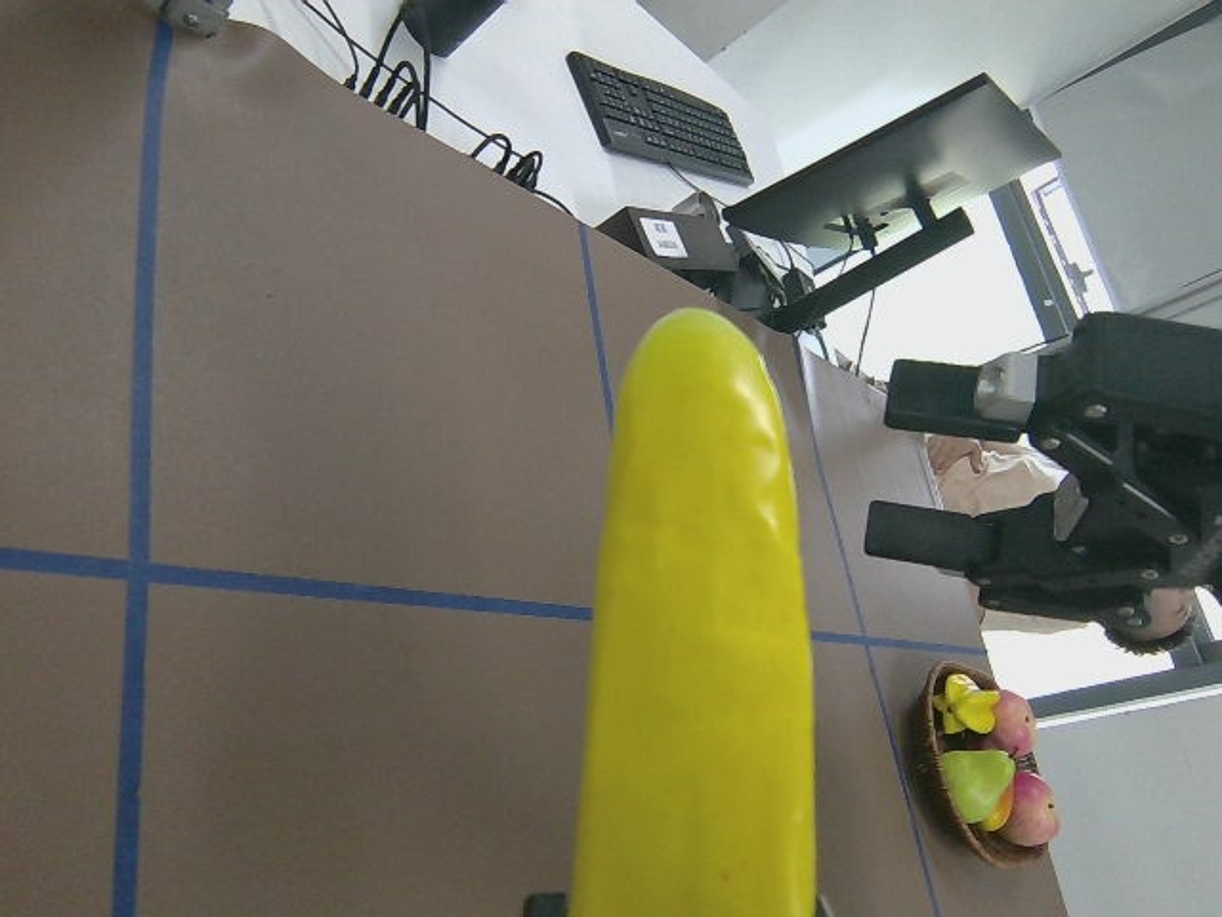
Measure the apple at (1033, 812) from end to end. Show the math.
Real span ~ 7.9 cm
Edge pixels: (1023, 846), (1043, 780)
Span in pixels = sqrt((1043 - 1023)**2 + (846 - 780)**2) = 69 px
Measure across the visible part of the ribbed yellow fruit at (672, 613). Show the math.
Real span ~ 3.6 cm
Edge pixels: (594, 613), (804, 613)
Span in pixels = 804 - 594 = 210 px
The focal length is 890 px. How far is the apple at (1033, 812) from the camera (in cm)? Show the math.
Distance = focal length * real span / span in pixels = 890 * 7.9 / 69 = 101.9 cm
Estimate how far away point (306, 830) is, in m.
0.454
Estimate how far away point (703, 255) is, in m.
1.156
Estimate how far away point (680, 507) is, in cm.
15.3
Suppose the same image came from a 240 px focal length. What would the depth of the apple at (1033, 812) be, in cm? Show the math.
Distance = focal length * real span / span in pixels = 240 * 7.9 / 69 = 27.5 cm
